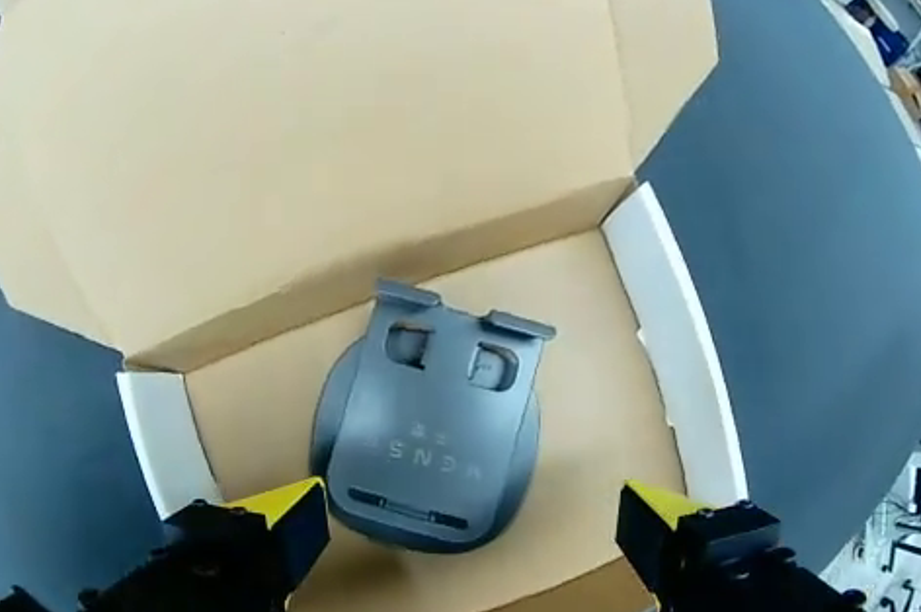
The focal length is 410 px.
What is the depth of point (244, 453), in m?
0.139
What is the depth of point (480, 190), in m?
0.113
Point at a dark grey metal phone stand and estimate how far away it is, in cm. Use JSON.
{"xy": [426, 435], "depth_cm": 12.5}
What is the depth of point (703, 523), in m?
0.064
